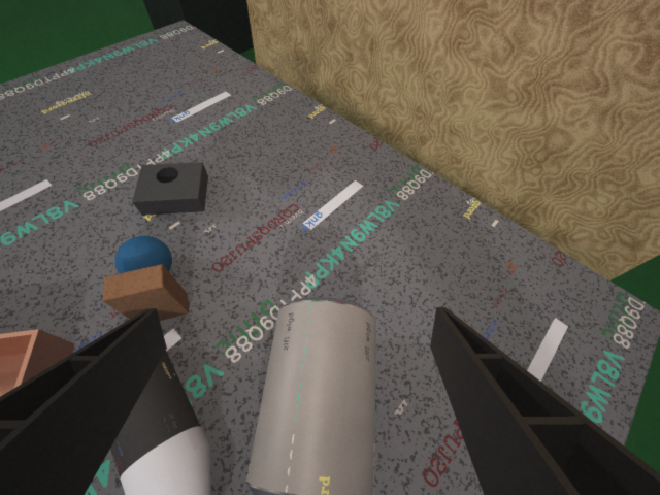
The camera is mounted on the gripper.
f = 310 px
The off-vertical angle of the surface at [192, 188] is 90 degrees.
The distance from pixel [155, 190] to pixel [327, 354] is 246 mm.
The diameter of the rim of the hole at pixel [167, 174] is 22 mm.
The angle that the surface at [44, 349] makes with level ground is 90 degrees.
